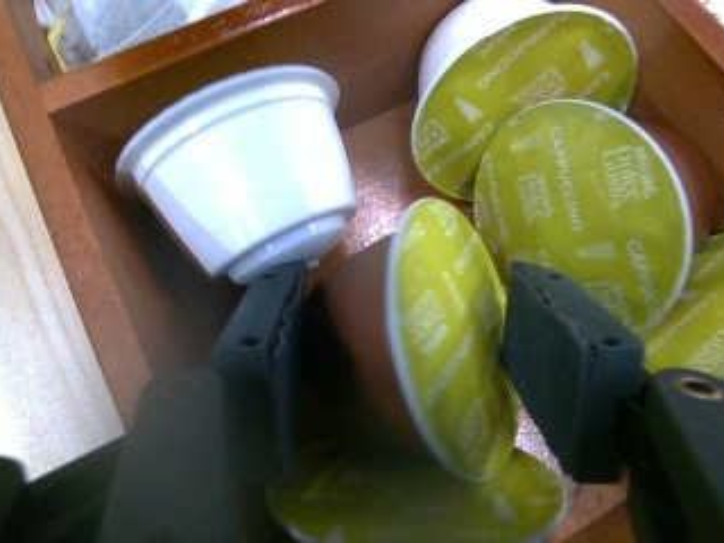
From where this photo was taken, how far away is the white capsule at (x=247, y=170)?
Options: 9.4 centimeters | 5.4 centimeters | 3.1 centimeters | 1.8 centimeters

9.4 centimeters

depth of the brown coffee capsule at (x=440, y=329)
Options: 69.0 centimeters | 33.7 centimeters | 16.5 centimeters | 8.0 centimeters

8.0 centimeters

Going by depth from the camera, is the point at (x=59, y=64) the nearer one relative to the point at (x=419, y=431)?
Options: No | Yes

No

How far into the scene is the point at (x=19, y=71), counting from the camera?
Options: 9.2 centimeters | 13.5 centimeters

9.2 centimeters

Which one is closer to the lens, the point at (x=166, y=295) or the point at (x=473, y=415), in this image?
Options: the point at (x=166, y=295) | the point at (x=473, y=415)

the point at (x=473, y=415)

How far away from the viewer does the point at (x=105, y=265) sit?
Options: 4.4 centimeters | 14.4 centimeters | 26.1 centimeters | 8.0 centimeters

8.0 centimeters

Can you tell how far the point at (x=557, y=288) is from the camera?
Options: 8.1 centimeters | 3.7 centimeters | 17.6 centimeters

8.1 centimeters

